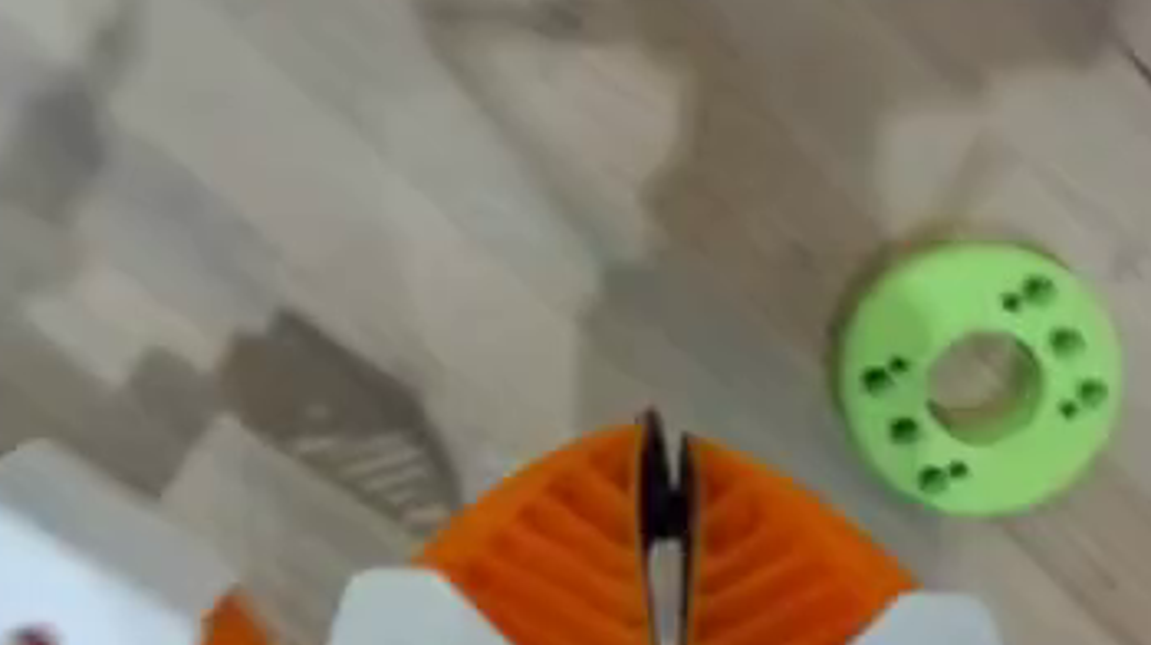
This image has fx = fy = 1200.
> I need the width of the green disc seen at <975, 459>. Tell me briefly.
The green disc seen at <975, 459> measures 9.1 centimetres across.
